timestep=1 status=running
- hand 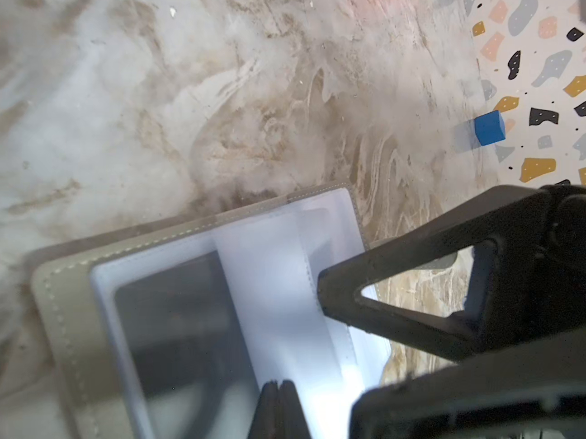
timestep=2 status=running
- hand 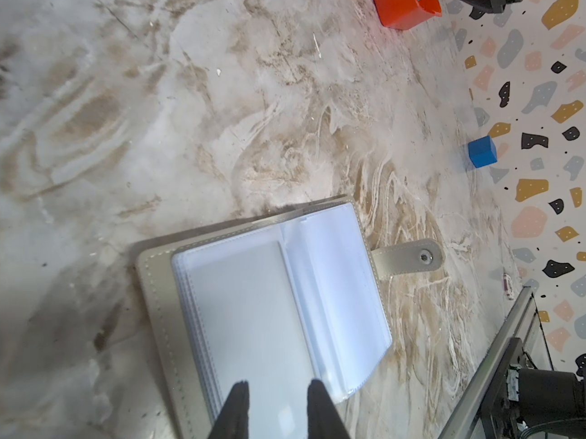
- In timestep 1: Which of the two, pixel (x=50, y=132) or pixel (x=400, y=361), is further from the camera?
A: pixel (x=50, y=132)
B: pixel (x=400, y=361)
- B
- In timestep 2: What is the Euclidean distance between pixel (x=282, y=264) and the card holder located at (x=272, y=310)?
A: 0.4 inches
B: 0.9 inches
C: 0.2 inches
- B
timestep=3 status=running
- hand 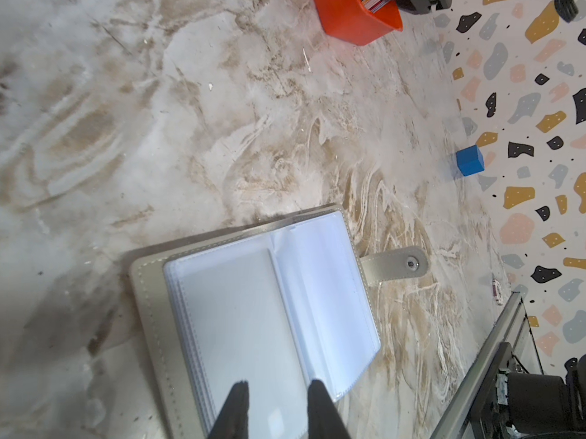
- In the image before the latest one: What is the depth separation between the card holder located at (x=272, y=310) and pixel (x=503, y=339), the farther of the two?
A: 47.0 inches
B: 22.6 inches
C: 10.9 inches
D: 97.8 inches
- C
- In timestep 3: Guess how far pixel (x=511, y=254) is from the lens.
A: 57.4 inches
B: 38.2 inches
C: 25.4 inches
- C
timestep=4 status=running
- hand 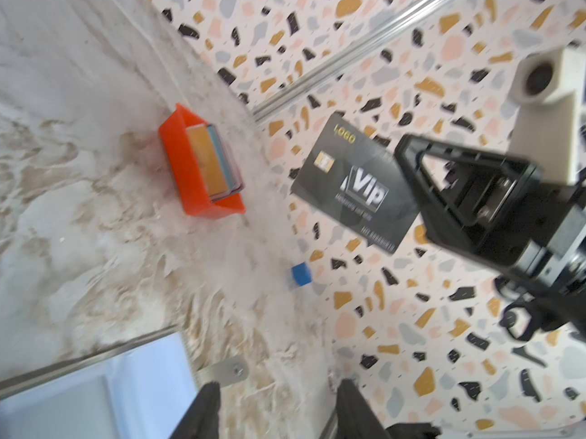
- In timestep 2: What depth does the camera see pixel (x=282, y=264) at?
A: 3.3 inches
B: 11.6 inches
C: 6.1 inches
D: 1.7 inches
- C
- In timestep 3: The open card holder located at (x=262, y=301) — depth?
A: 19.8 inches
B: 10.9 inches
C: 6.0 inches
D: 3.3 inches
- C
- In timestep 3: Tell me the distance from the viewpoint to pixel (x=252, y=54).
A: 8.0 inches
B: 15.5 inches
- A
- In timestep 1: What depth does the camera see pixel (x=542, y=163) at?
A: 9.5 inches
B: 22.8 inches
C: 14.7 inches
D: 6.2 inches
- B
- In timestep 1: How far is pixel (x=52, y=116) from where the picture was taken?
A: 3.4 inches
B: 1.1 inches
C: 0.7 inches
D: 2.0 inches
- A
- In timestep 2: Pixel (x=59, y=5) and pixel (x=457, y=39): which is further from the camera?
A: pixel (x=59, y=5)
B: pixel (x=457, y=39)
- B
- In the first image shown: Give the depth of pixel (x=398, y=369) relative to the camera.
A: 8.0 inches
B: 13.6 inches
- A
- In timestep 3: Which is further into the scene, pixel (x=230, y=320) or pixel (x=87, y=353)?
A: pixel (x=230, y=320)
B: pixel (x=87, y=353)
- A
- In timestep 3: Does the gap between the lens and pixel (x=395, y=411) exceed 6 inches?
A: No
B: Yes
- B
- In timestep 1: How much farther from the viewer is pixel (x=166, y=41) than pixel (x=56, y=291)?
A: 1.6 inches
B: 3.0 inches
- A
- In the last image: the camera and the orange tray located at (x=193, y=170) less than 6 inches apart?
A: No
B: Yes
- A
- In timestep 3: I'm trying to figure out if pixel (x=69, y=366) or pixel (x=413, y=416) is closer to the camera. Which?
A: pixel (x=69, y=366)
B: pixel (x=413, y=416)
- A
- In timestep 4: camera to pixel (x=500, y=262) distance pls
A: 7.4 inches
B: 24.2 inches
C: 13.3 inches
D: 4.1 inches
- A
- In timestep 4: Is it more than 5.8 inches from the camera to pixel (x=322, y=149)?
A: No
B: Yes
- B
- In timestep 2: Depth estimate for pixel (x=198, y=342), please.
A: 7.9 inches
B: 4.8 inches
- B
